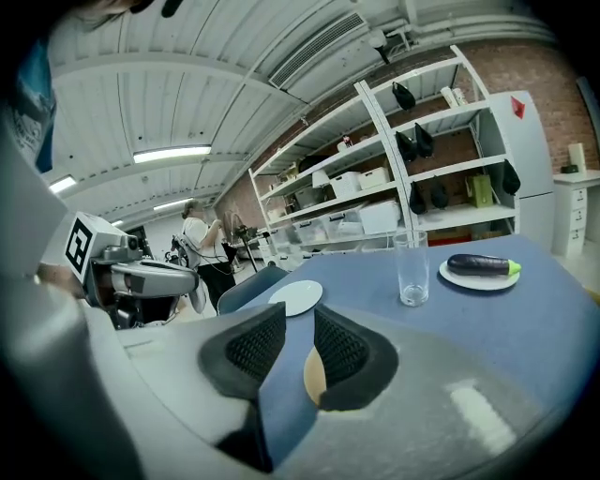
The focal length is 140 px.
Q1. Looking at this photo, what's the depth of the spot at pixel 266,110 (feet)? Tell me briefly.
A1. 6.1 ft.

Q2. Give me the depth of the spot at pixel 285,136. Measure in feet. Tell me briefly.
A2. Around 7.4 ft.

Q3. Need depth of the spot at pixel 249,135 from the camera. Measure in feet. Tell me briefly.
A3. Roughly 7.9 ft from the viewpoint.

Q4. Compared to the spot at pixel 393,203, how much farther from the lens is the spot at pixel 397,196 (feet)? Answer in a sentence.
A4. Depth difference is 1.3 ft.

Q5. Distance of the spot at pixel 428,224 from the lens (feet)? Answer in a sentence.
A5. The spot at pixel 428,224 sits about 3.1 ft away.

Q6. Would you say the spot at pixel 376,245 sits under 9 ft away from the camera?
A6. Yes

Q7. Please estimate how far the spot at pixel 249,135 lies from the spot at pixel 285,136. Measure in feet. Answer in a sentence.
A7. My estimate is 2.6 ft.

